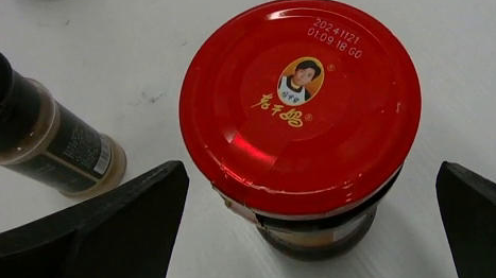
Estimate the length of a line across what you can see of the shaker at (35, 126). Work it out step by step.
Physical span ≈ 3.4 cm
Opposite edges: (5, 166), (56, 100)
Span in the image = sqrt((56 - 5)^2 + (166 - 100)^2) = 83 px
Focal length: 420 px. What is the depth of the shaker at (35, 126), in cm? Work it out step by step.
Depth = focal length * physical span / span in the image = 420 * 3.4 / 83 = 17.2 cm
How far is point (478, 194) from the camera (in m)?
0.111
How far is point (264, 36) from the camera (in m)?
0.118
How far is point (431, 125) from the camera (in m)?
0.249
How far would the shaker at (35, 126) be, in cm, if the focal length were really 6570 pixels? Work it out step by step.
Depth = focal length * physical span / span in the image = 6570 * 3.4 / 83 = 269.1 cm
